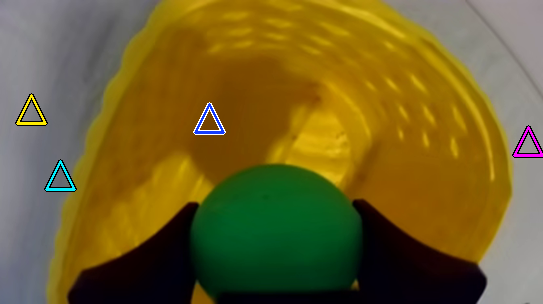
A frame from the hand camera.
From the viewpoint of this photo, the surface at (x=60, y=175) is 20 cm away.
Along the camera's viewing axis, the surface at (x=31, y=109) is 19 cm out.
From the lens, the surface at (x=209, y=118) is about 20 cm away.
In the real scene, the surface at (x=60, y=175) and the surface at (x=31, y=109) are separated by 6 cm, point to point.
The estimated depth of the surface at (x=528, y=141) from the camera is 23 cm.
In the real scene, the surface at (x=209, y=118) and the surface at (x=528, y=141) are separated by 30 cm, point to point.
